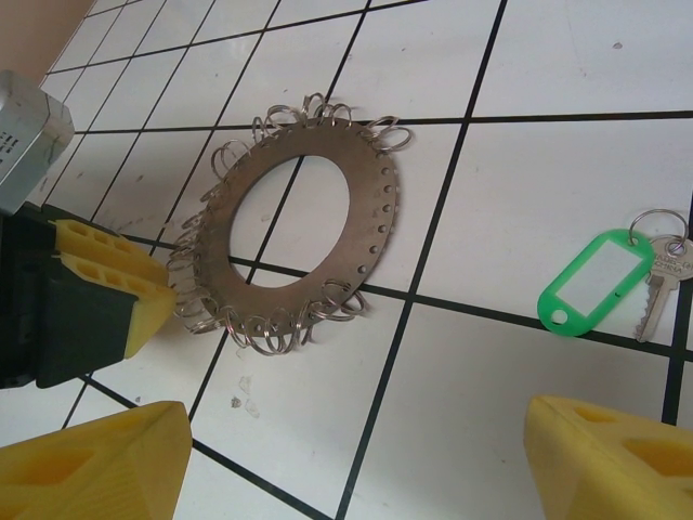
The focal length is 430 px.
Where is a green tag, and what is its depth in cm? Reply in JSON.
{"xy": [612, 264], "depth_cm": 16.2}
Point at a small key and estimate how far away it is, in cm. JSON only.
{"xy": [672, 268], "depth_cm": 15.3}
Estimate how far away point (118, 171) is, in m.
0.372
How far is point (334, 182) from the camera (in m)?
0.248
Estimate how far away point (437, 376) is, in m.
0.177
